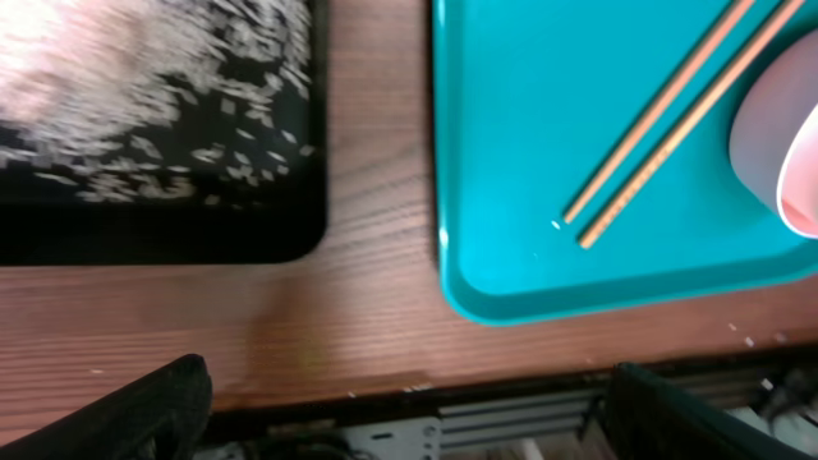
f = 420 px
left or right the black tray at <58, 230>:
left
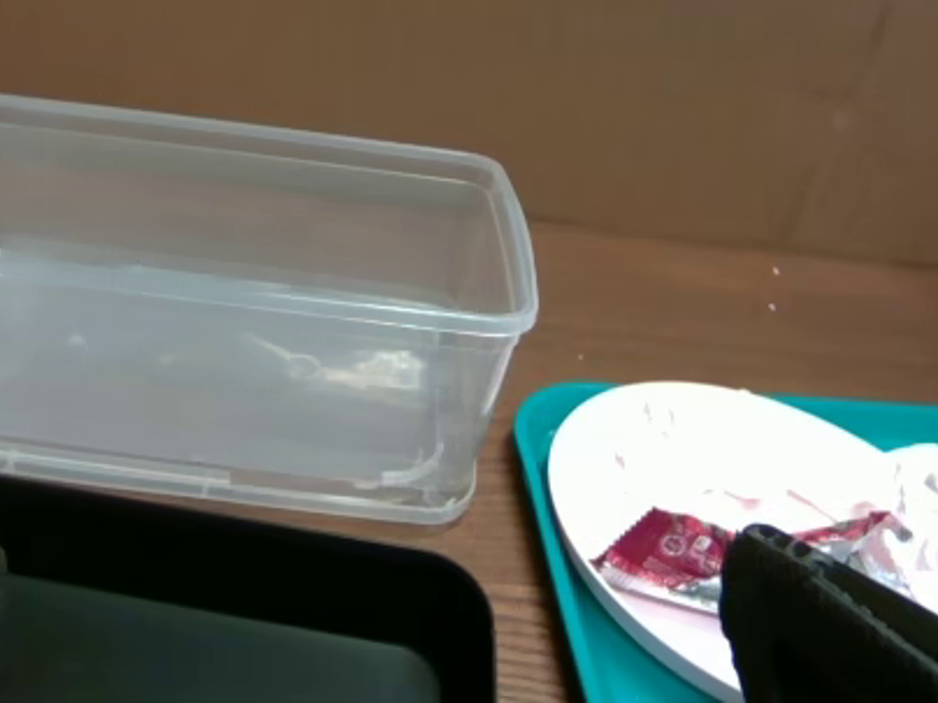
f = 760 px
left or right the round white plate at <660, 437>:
right
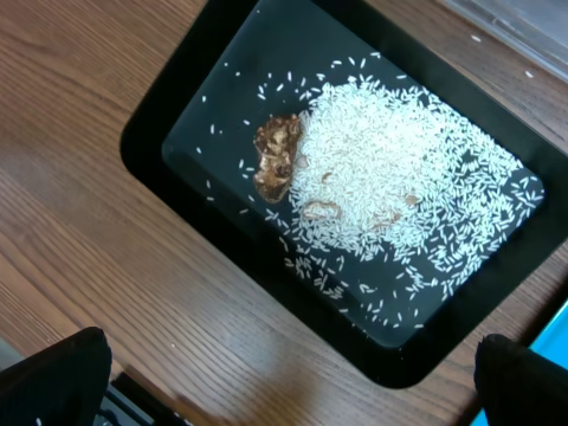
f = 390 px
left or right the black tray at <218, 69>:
left
